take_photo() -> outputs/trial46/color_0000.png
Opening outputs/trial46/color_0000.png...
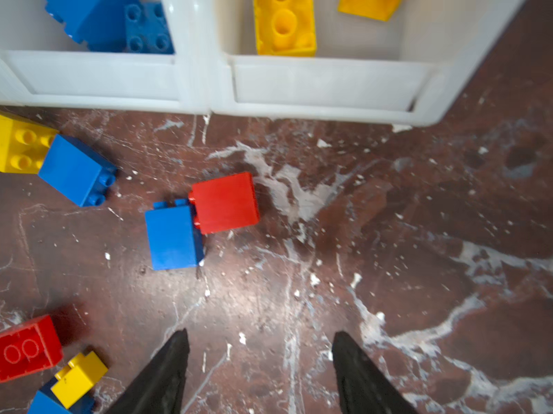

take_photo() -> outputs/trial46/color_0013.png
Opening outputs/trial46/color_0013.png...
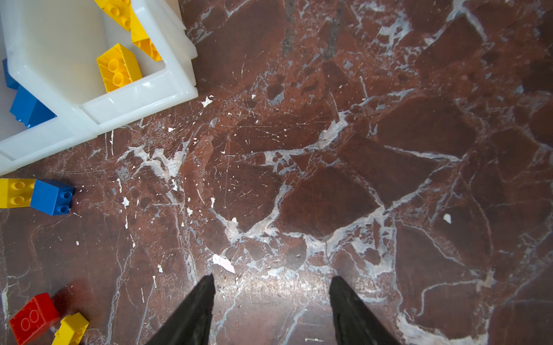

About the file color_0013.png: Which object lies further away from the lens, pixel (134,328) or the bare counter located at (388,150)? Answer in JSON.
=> {"result": "pixel (134,328)"}
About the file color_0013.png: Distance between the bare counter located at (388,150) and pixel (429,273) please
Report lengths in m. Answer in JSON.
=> {"result_m": 0.101}
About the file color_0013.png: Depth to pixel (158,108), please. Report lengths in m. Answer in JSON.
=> {"result_m": 0.187}
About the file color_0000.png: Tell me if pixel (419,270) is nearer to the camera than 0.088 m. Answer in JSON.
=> {"result": false}
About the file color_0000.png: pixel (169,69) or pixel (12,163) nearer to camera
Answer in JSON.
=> {"result": "pixel (169,69)"}
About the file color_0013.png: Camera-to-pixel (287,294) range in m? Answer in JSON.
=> {"result_m": 0.183}
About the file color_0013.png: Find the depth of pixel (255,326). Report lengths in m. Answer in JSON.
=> {"result_m": 0.187}
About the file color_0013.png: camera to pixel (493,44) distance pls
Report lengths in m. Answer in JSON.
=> {"result_m": 0.158}
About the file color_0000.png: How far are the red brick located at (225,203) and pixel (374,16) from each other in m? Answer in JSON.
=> {"result_m": 0.139}
